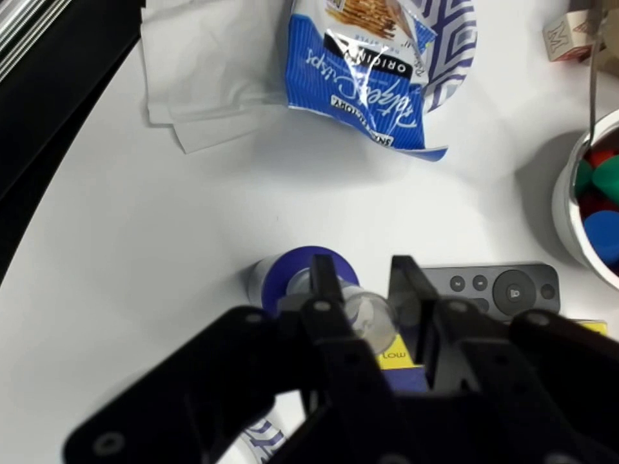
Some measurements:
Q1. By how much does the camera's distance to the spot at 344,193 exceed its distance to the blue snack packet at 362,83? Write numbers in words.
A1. sixty-six millimetres

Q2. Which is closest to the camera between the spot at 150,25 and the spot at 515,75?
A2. the spot at 150,25

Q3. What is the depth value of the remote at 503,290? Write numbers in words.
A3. four hundred one millimetres

